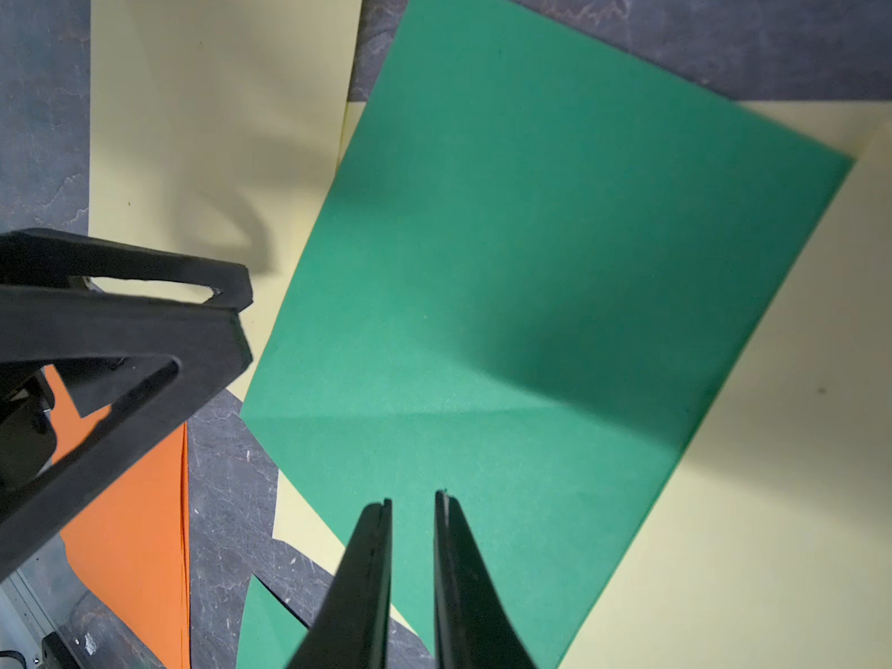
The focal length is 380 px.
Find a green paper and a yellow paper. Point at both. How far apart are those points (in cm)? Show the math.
Green paper: pixel (568, 221), depth ≈ 11.0 cm
Yellow paper: pixel (791, 561), depth ≈ 9.6 cm
Difference across the image ≈ 9.8 cm
Depth difference = 11.0 − 9.6 = 1.4 cm
Distance = √(difference across the image² + depth difference²) = √(9.8² + 1.4²) = 9.9 cm
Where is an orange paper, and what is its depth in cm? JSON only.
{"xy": [126, 540], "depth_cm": 28.3}
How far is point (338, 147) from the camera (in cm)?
14.4
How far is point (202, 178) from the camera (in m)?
0.186
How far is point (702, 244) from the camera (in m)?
0.096
